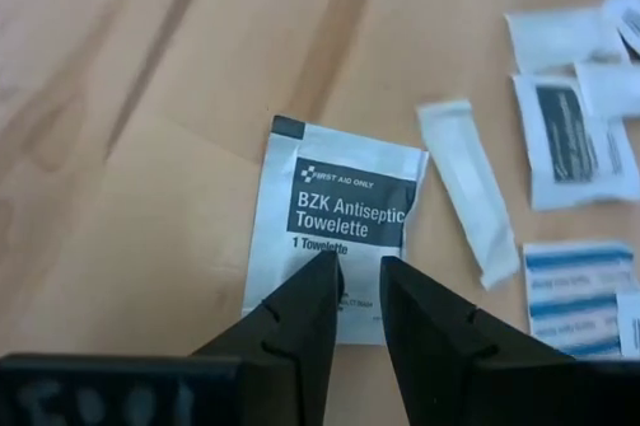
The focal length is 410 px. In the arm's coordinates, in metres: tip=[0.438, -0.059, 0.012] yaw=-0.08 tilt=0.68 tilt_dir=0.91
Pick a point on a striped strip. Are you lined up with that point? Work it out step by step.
Striped strip: pixel (545, 309)
Where the gripper would land, going straight down: (348, 272)
Error right in the image ≈ 0.074 m
Error up in the image ≈ -0.012 m
Image right, in the arm's axes = (cos(yaw), sin(yaw)) = (cos(-0.08), sin(-0.08)) = (0.997, -0.080)
Image up, in the arm's axes = (-sin(yaw), cos(yaw)) = (0.080, 0.997)
Move = error right × image right + error up × image up = 0.074 × (0.997, -0.080) + (-0.012) × (0.080, 0.997) = (0.073, -0.018) m
Goal = tip + move = (0.438, -0.059) + (0.073, -0.018) = (0.511, -0.077) m
Length of the move = √(0.073² + (-0.018)²) = 0.075 m
Lined up (within 0.02 m)? 0.075 ≥ 0.02, so no
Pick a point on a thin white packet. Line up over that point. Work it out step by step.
Thin white packet: pixel (561, 37)
Where the gripper would land, going straight down: (348, 272)
Error right in the image ≈ 0.091 m
Error up in the image ≈ 0.090 m
Image right, in the arm's axes = (cos(yaw), sin(yaw)) = (cos(-0.08), sin(-0.08)) = (0.997, -0.080)
Image up, in the arm's axes = (-sin(yaw), cos(yaw)) = (0.080, 0.997)
Move = error right × image right + error up × image up = 0.091 × (0.997, -0.080) + 0.090 × (0.080, 0.997) = (0.098, 0.082) m
Goal = tip + move = (0.438, -0.059) + (0.098, 0.082) = (0.536, 0.023) m
Length of the move = √(0.098² + 0.082²) = 0.128 m
Lined up already (within 0.02 m)? 0.128 ≥ 0.02, so no
